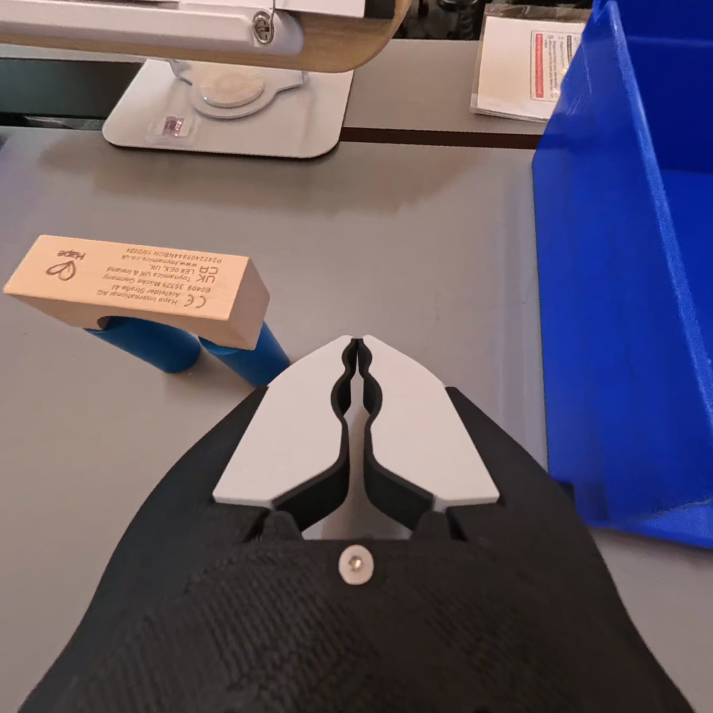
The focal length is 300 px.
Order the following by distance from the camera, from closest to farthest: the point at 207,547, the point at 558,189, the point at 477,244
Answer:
the point at 207,547 < the point at 558,189 < the point at 477,244

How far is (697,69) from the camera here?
7.69 inches

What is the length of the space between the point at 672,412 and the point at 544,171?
21.2 cm

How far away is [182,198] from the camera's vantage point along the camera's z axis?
0.26 metres

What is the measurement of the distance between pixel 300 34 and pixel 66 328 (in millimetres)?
238

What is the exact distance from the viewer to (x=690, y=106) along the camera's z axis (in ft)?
0.69

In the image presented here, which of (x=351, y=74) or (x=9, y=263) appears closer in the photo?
(x=9, y=263)

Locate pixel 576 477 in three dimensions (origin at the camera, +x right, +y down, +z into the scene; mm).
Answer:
(103, 57, 140)

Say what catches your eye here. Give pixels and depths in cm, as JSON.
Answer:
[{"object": "blue cylinder", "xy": [154, 347], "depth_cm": 16.6}, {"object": "white stand", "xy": [231, 116], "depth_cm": 28.1}]

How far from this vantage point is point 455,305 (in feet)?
0.69

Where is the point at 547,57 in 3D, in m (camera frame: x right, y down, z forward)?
(0.201, -0.315, 0.316)

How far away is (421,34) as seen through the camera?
166.8 cm

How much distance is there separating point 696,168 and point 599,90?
0.17 meters

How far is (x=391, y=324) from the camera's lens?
0.679ft

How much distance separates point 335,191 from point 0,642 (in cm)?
33.7

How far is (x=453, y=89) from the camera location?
0.30 meters

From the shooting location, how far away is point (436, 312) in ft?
0.69

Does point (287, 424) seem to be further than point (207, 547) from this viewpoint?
Yes
